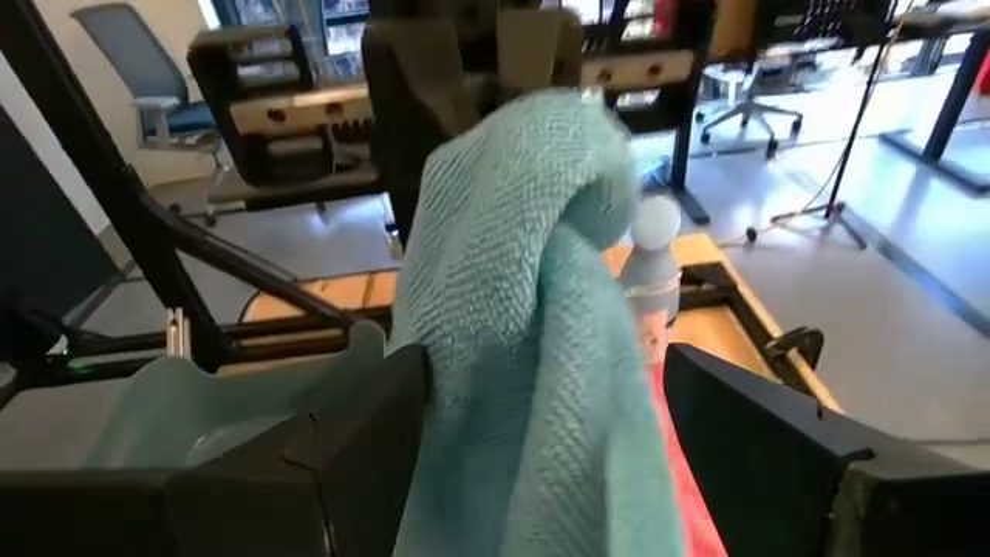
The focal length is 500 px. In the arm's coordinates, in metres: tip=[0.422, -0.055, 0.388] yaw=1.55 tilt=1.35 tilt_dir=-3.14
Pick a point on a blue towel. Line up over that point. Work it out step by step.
Blue towel: pixel (526, 310)
Spot straight below the gripper: (553, 363)
Gap right in the image ≈ -0.005 m
Gap up in the image ≈ -0.002 m
Image right, in the arm's axes = (cos(yaw), sin(yaw)) = (cos(1.55), sin(1.55)) = (0.021, 1.000)
Image up, in the arm's axes = (-sin(yaw), cos(yaw)) = (-1.000, 0.021)
Move = gap right × image right + gap up × image up = -0.005 × (0.021, 1.000) + (-0.002) × (-1.000, 0.021) = (0.002, -0.005) m
New position = tip + move = (0.422, -0.055) + (0.002, -0.005) = (0.424, -0.060) m
Distance to move = √(0.002² + (-0.005)²) = 0.005 m
Lined up before the move (within 0.02 m)? 0.005 < 0.02, so yes
